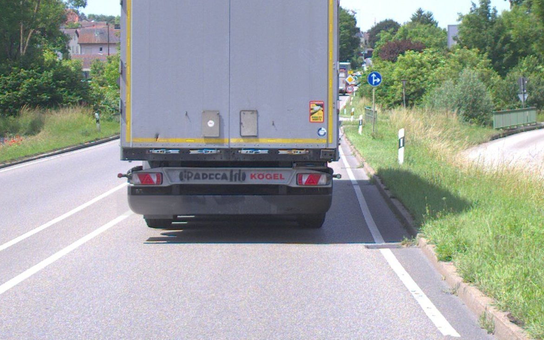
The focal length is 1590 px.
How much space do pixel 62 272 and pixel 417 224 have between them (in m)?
7.42

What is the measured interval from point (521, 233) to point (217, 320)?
4.95 metres

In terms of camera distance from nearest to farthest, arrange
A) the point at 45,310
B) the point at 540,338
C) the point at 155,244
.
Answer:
the point at 540,338 → the point at 45,310 → the point at 155,244

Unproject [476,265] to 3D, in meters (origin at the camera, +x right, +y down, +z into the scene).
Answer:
(1.75, 0.81, 13.63)

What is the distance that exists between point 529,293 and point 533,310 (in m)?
0.70

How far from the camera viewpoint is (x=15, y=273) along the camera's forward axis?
594 inches

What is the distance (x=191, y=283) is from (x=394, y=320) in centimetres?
289

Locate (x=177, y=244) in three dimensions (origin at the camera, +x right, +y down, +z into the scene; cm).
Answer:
(-111, 86, 1855)

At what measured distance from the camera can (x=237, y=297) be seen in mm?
13298

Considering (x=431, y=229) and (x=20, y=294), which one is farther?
(x=431, y=229)

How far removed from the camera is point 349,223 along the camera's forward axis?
2217cm

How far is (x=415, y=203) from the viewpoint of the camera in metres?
24.5

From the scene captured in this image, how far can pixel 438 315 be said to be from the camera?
12.3 m

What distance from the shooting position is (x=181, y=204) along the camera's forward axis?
1816 cm

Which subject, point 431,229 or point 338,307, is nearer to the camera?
point 338,307

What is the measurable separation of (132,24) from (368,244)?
371cm

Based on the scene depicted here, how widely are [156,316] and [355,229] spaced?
8.92m

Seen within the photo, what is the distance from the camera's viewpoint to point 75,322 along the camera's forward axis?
11.8m

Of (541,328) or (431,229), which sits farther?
(431,229)

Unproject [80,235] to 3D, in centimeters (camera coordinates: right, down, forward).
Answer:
(-236, 80, 1969)

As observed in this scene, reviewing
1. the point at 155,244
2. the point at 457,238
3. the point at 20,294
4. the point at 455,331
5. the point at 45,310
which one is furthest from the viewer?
the point at 155,244

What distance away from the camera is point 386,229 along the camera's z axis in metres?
20.9

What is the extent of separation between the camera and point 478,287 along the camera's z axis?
13163mm
